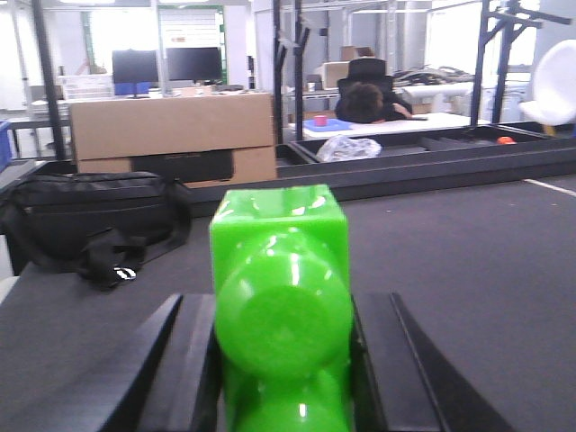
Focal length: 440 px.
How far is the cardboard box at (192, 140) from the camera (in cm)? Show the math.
Physical size ≈ 45.1 cm
Opposite edges: (74, 146), (274, 137)
Size in pixels = √((274 - 74)² + (146 - 137)²) = 200 px
Depth = focal length × physical size / size in pixels = 440 × 45.1 / 200 = 99.2 cm
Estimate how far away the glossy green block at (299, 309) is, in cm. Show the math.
Physical size ≈ 2.8 cm
Opposite edges: (216, 314), (352, 307)
Size in pixels = √((352 - 216)² + (314 - 307)²) = 136 px
Depth = focal length × physical size / size in pixels = 440 × 2.8 / 136 = 9.1 cm
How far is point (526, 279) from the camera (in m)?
0.73
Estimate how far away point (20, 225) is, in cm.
83.2
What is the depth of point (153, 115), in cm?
100.6
